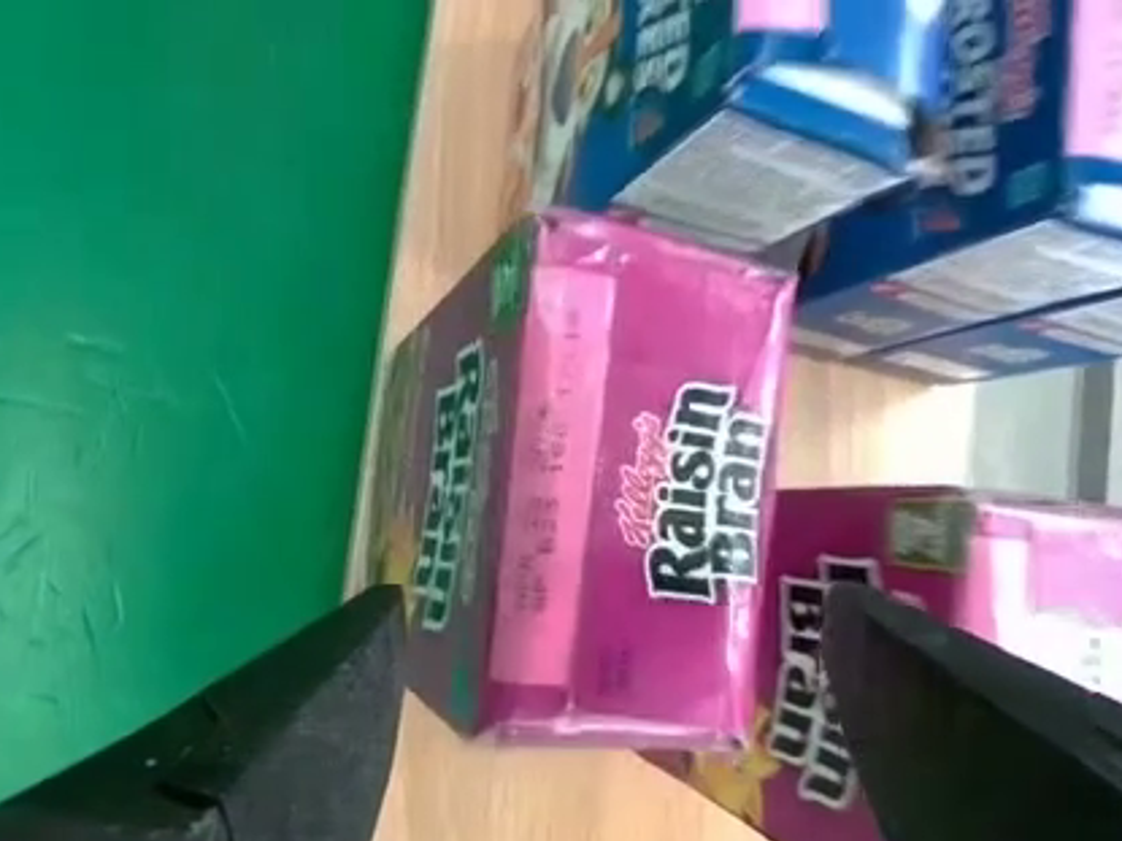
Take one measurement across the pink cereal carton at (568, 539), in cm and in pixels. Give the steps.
Physical size ≈ 7.1 cm
Opposite edges: (549, 740), (599, 218)
Size in pixels = √((599 − 549)² + (740 − 218)²) = 524 px
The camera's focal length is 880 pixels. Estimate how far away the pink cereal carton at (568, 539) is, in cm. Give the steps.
Distance from the camera = focal length × physical size ÷ size in pixels = 880 × 7.1 ÷ 524 = 11.9 cm
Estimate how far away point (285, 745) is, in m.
0.069
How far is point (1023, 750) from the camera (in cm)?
6.9
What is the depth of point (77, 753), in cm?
23.9
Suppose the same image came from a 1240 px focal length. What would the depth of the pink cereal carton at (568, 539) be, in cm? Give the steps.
Distance from the camera = focal length × physical size ÷ size in pixels = 1240 × 7.1 ÷ 524 = 16.8 cm
